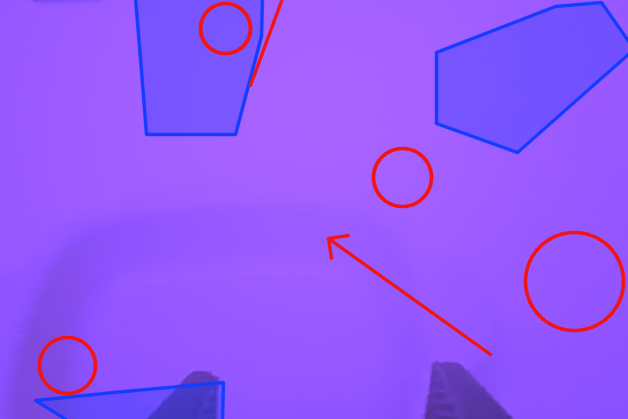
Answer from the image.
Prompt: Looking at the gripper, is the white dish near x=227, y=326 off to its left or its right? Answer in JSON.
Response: {"estimate": "left"}

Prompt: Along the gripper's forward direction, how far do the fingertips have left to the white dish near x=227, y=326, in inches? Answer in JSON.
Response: {"estimate_in": 7}

